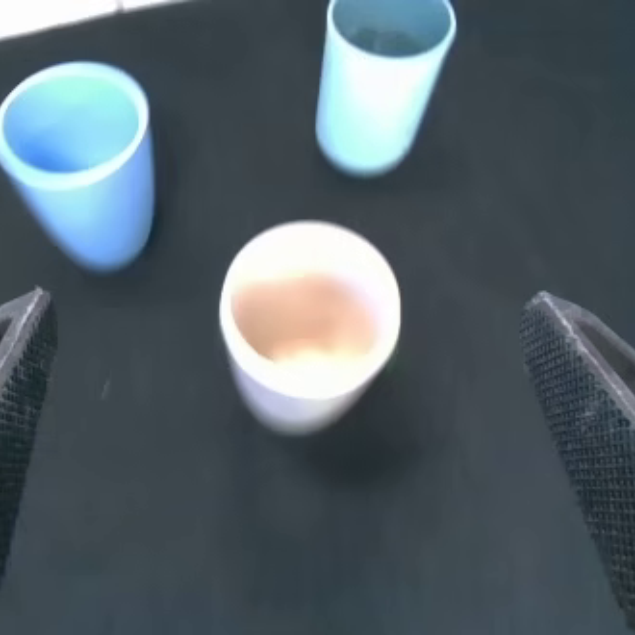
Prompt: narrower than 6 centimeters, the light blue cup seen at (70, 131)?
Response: No.

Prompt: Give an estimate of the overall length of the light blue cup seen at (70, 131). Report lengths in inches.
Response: 4.4 inches.

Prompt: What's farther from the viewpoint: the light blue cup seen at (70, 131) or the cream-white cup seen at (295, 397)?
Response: The light blue cup.

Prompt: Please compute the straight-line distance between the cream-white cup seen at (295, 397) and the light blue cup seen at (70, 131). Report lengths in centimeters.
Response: 21.2 centimeters.

